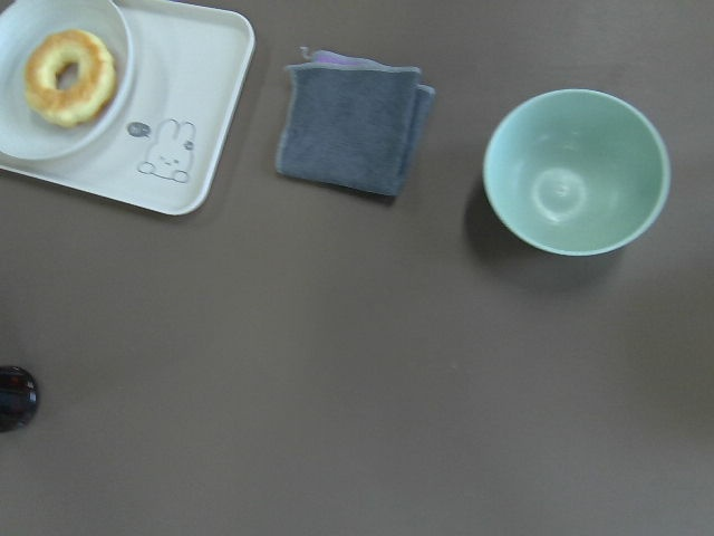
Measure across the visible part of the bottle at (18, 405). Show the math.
Actual size ≈ 5.8 cm
Endpoints: (18, 367), (18, 428)
Size in pixels = 428 − 367 = 61 px
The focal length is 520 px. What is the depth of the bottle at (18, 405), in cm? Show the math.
Distance = focal length × actual size / size in pixels = 520 × 5.8 / 61 = 49.4 cm
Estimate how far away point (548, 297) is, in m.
0.44
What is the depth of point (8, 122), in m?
0.57
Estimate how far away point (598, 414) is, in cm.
41.6
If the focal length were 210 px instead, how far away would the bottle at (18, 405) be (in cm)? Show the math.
Distance = focal length × actual size / size in pixels = 210 × 5.8 / 61 = 20.0 cm
